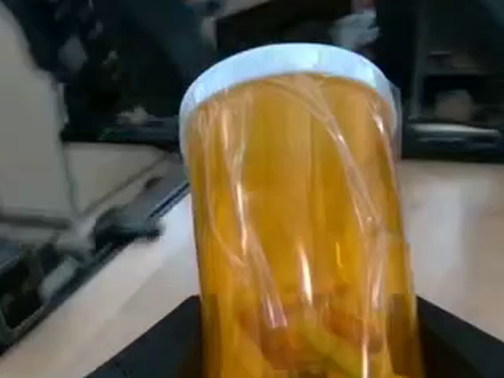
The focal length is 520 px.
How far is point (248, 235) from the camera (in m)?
0.088
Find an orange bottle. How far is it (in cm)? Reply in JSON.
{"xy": [300, 248], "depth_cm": 8.6}
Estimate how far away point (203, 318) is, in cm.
9.2
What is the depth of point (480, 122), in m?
0.671
